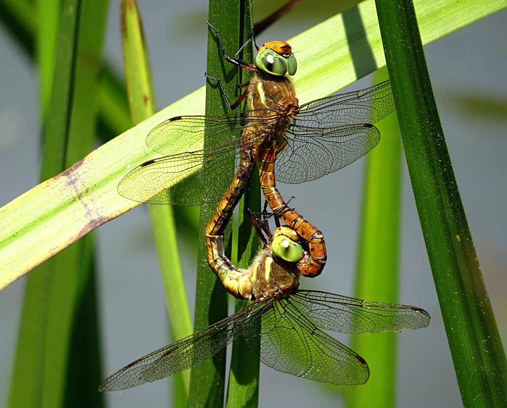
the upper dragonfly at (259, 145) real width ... 3 inches
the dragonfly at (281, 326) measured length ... 4 inches
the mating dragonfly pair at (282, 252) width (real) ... 3 inches
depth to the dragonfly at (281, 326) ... 8 inches
